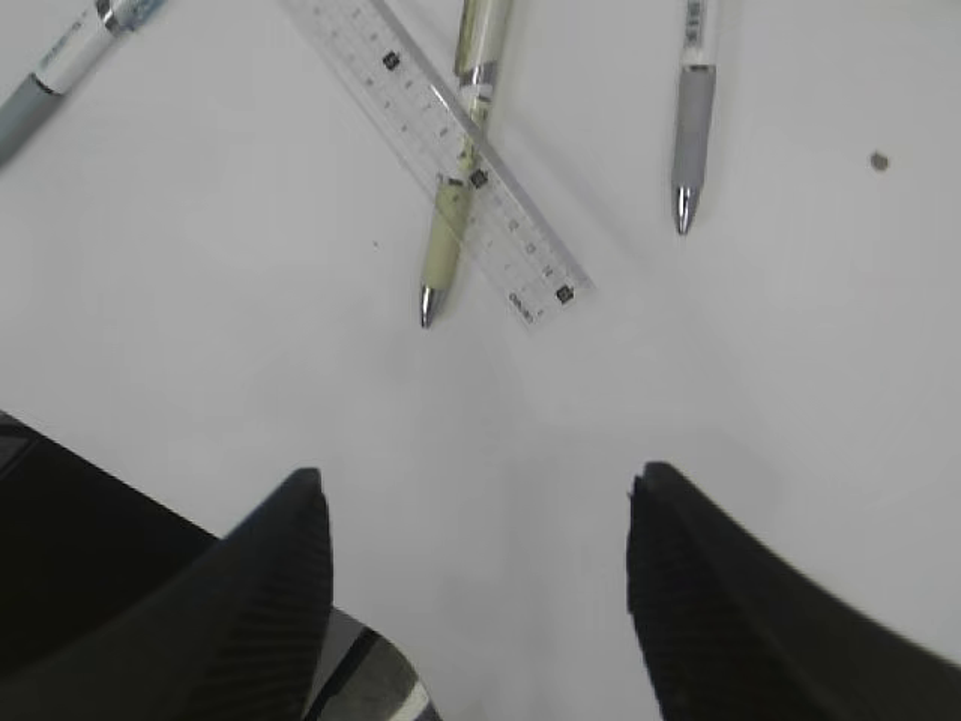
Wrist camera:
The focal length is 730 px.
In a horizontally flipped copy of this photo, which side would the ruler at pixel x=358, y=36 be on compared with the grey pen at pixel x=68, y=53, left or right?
Left.
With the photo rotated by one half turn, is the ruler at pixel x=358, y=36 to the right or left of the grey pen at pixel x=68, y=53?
Left.
